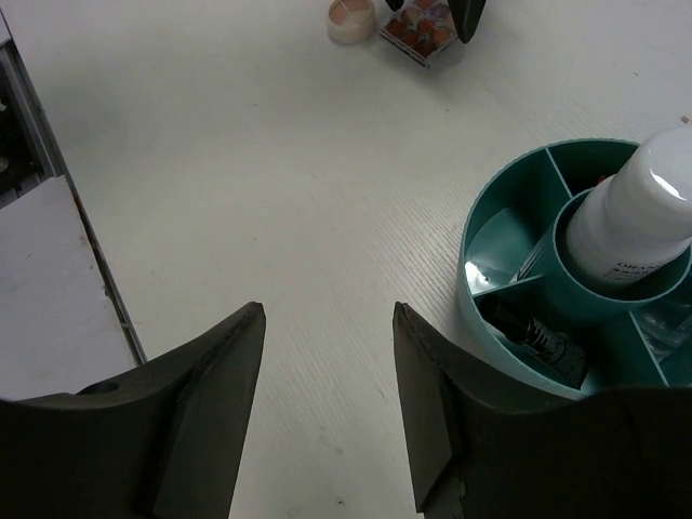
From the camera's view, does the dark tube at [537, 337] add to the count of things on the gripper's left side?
no
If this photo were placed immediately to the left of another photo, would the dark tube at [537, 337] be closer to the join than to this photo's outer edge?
yes
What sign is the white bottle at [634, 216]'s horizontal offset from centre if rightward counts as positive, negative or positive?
positive
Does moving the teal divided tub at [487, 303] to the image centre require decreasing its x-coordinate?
yes
